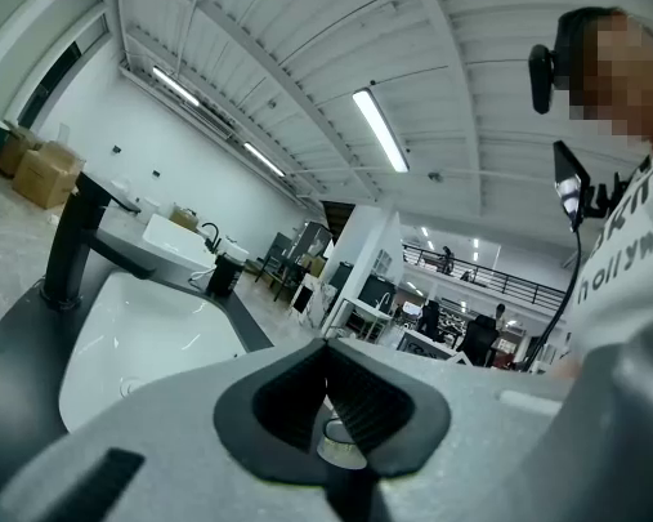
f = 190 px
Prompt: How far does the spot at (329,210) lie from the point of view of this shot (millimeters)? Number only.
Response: 4920

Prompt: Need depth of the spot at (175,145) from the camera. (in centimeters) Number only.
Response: 351.7

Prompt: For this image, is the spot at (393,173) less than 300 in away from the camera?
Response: yes

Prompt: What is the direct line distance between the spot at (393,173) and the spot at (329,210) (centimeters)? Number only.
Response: 220.5

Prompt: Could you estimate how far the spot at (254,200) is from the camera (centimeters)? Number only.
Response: 506.7

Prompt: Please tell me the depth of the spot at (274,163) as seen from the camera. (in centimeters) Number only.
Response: 424.9

